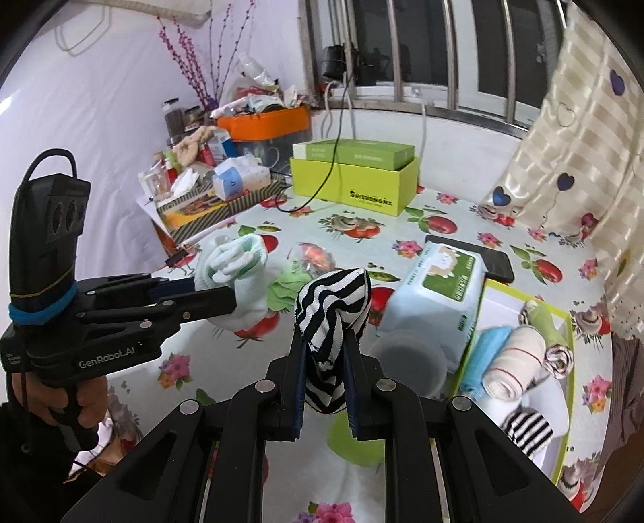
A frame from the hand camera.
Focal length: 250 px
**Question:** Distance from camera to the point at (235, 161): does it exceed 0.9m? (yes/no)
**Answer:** No.

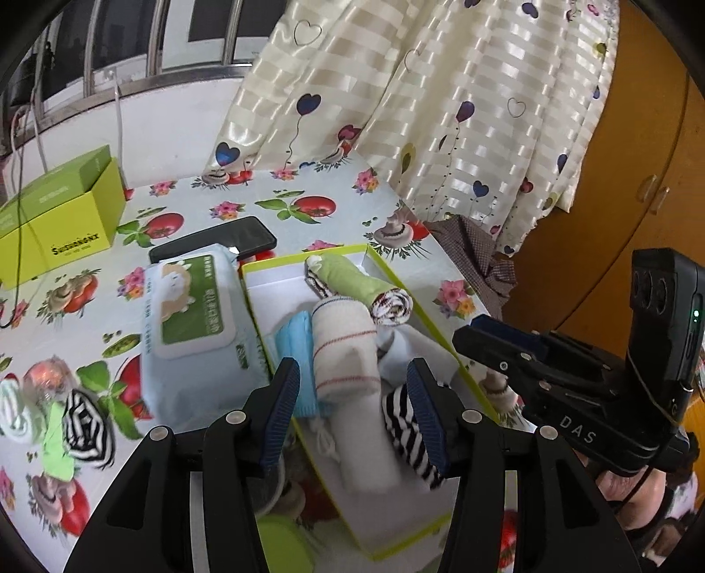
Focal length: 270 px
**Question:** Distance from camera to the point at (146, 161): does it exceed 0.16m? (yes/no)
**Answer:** Yes.

